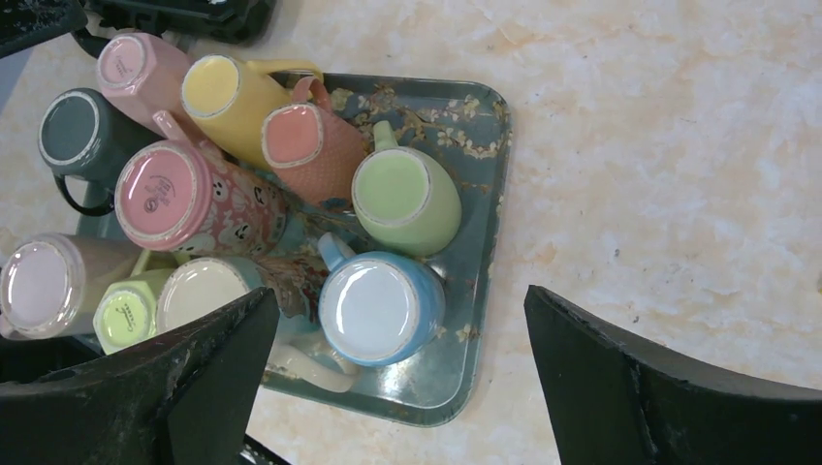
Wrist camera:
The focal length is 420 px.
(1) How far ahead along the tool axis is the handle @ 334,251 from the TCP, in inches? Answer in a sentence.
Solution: In the gripper's forward direction, the gap from the tips to the handle @ 334,251 measures 4.7 in.
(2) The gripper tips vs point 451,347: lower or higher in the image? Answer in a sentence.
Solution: The gripper tips are higher in the image.
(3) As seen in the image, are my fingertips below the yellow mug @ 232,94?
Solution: Yes.
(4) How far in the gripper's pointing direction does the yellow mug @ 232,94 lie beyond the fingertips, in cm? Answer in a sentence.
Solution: The remaining forward travel before the fingers are even with the yellow mug @ 232,94 is 21.4 cm.
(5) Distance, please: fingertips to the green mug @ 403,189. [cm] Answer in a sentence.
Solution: The Euclidean distance from the gripper fingertips to the green mug @ 403,189 is 14.9 cm.
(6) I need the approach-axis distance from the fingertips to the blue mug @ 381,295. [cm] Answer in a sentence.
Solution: Depth-wise, along the approach, the blue mug @ 381,295 lies in front of the fingers by 7.7 cm.
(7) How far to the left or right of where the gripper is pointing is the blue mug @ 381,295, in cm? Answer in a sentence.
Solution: The side-to-side move that centers the gripper on the blue mug @ 381,295 is 1.7 cm to the left.
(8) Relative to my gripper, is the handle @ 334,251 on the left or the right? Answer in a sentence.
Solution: For alignment with the handle @ 334,251, the direction of travel is left.
